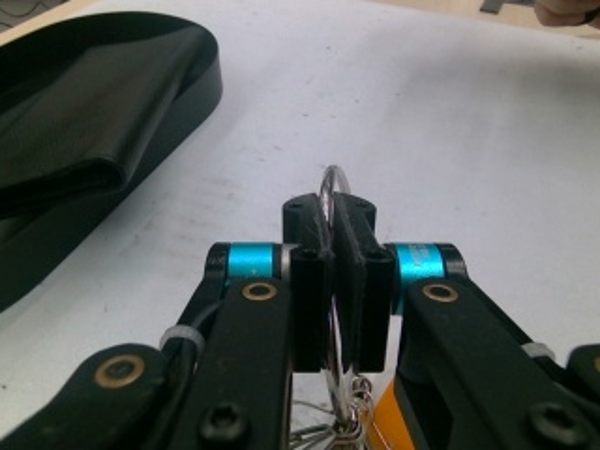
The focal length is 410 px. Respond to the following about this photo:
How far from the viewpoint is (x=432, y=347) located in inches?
2.46

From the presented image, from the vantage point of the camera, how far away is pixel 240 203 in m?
0.225

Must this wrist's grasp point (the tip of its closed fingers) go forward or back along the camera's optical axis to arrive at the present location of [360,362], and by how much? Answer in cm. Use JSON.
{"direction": "back", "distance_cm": 3.1}

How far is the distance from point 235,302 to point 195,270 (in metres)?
0.131

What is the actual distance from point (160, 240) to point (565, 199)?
0.741 feet

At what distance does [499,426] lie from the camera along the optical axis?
0.147 feet

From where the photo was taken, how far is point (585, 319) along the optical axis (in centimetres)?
18.2

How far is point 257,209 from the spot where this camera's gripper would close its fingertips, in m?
0.115

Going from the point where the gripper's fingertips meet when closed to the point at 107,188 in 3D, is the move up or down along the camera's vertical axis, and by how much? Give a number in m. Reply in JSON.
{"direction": "up", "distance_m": 0.022}

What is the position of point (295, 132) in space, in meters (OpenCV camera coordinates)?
(-0.003, -0.062, 0.272)

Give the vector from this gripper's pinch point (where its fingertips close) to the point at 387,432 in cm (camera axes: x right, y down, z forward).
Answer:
(2.3, 6.5, 2.7)

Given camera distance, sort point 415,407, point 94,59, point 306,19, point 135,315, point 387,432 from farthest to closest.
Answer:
1. point 306,19
2. point 94,59
3. point 135,315
4. point 387,432
5. point 415,407

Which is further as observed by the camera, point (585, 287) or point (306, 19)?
point (306, 19)

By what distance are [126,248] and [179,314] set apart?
1.96 inches

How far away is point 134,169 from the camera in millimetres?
175

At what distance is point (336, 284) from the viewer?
90 millimetres

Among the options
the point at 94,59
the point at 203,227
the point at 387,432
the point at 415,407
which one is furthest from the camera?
the point at 94,59

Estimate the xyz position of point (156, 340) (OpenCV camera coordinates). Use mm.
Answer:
(-60, 49, 169)

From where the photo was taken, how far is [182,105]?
248 mm

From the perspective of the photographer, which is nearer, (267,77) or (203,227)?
(203,227)

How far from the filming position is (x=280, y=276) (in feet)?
0.278

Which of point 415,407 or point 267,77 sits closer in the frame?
point 415,407

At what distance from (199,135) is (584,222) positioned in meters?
0.231

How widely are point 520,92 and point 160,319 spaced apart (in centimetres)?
30.3

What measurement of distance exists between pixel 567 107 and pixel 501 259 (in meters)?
0.172

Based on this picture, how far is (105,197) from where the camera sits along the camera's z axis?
0.210 metres

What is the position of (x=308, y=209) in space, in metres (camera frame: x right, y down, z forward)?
(0.002, -0.004, 0.105)
